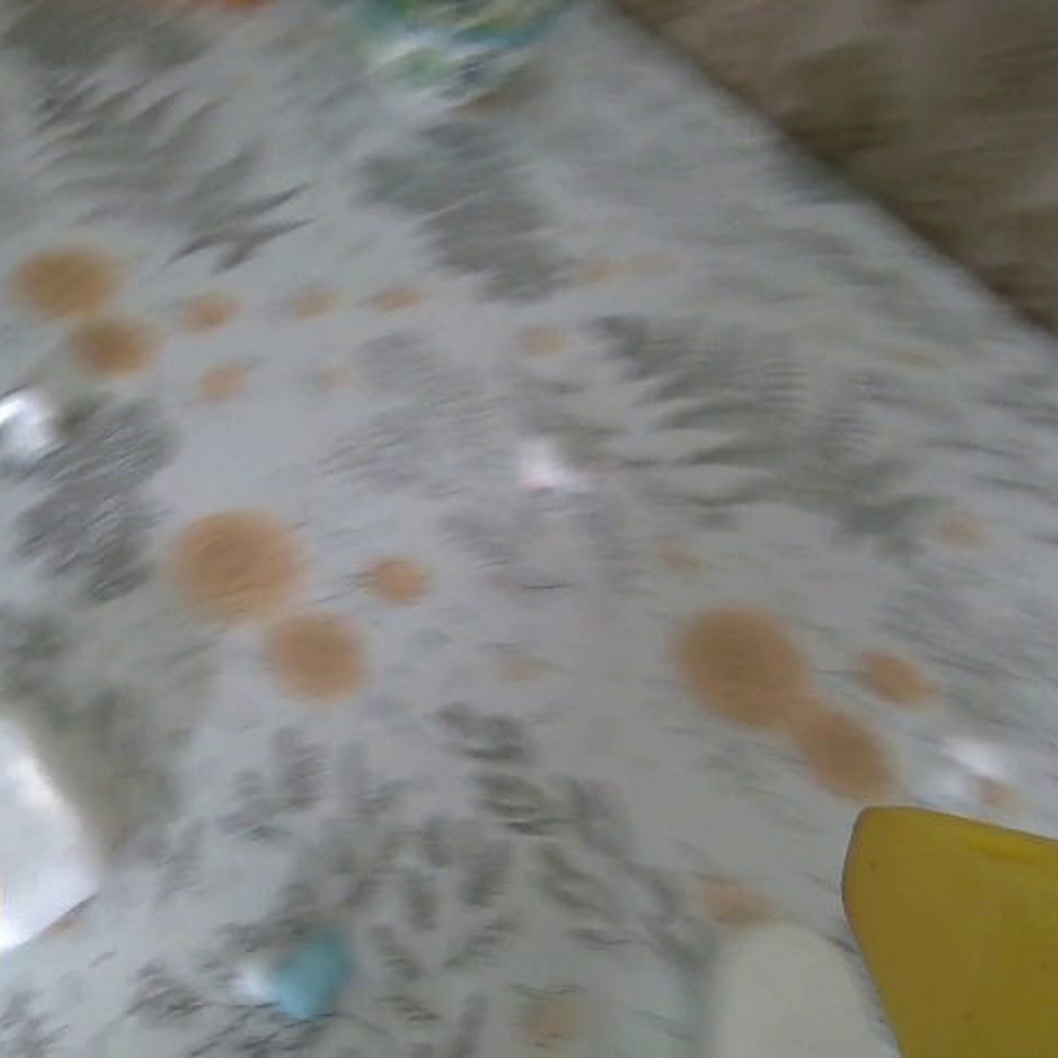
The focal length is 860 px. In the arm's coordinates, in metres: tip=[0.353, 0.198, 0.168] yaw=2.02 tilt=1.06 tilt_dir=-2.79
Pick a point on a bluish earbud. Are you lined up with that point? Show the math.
Bluish earbud: pixel (305, 970)
Spot straight below the gripper: (322, 1007)
Error right in the picture ≈ -0.005 m
Error up in the picture ≈ 0.008 m
Picture right, in the arm's axes = (cos(yaw), sin(yaw)) = (cos(2.02), sin(2.02)) = (-0.434, 0.901)
Picture up, in the arm's axes = (-sin(yaw), cos(yaw)) = (-0.901, -0.434)
Move = error right × picture right + error up × picture up = -0.005 × (-0.434, 0.901) + 0.008 × (-0.901, -0.434) = (-0.005, -0.008) m
Target = tip + move = (0.353, 0.198) + (-0.005, -0.008) = (0.348, 0.190) m
Length of the move = √((-0.005)² + (-0.008)²) = 0.009 m
Lined up (within 0.02 m)? 0.009 < 0.02, so yes
